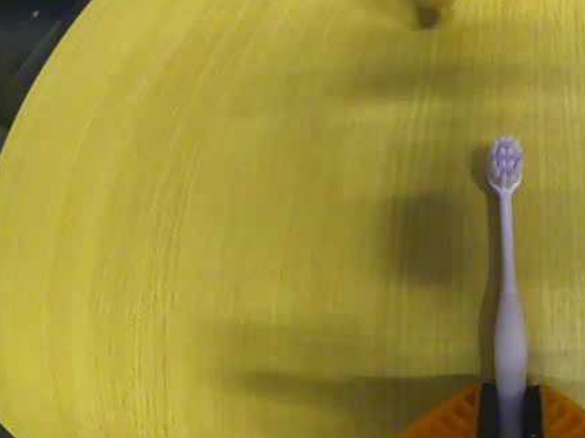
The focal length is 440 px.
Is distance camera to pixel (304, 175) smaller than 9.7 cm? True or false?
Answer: False
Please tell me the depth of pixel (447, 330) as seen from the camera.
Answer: Maybe 14.0 cm.
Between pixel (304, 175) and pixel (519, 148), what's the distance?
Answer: That's roughly 8.6 cm.
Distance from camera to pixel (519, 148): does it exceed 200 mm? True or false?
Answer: False
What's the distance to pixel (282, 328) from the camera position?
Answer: It's roughly 16.6 cm from the lens.
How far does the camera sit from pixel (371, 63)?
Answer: It's about 19.6 cm away.
